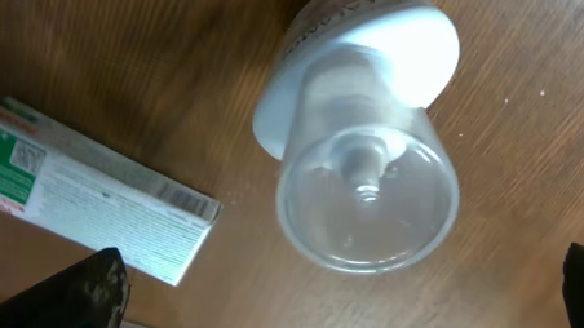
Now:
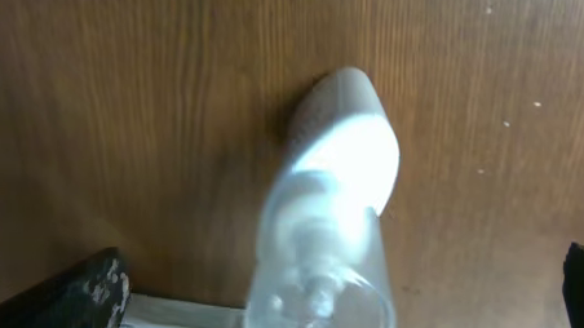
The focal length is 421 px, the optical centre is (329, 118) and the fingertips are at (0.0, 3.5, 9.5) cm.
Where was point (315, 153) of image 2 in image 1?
[372, 30]
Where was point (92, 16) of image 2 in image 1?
out of view
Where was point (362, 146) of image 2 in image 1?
[423, 43]
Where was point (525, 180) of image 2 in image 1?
[494, 158]
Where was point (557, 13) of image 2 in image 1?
out of view
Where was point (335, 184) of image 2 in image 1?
[388, 65]
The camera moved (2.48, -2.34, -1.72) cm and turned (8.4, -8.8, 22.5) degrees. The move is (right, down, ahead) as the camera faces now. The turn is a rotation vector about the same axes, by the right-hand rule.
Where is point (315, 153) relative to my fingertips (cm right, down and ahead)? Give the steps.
In image 1: (372, 30)
Lens distortion: small
Corrected for the turn = (372, 30) rotated by (-8.4, 8.8, -22.5) degrees = (410, 68)
Shift in x = 410 - 315 = 95 px
Pixels from centre = 410 - 329 = 81 px
Depth = (focal length * move right - pixels from centre * move ahead) / shift = (421 * 2.48 - 81 * (-1.72)) / 95 = (1044.08 - (-139.32)) / 95 = 1183.4 / 95 = 12.5 cm
Right of the camera = (x - centre x) * depth / focal length = (315 - 329) * 12.5 / 421 = -0.4 cm
Down from the camera = (y - centre y) * depth / focal length = (153 - 118) * 12.5 / 421 = 1.0 cm
From the fingertips = (right, down, depth) - fingertips = (-0.4, 1.0, 12.5) - (0.0, 3.5, 9.5) = (-0.4, -2.5, 3.0) cm
Between the fingers? no
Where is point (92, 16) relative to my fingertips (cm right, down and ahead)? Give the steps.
In image 1: out of view, so can't triangulate
Estimated depth ≈ 20.3 cm
Right of the camera ≈ -11.6 cm
Down from the camera ≈ -5.0 cm
From the fingertips = (right, down, depth) - fingertips = (-11.6, -5.0, 20.3) - (0.0, 3.5, 9.5) = (-11.6, -8.5, 10.8) cm
Between the fingers? no
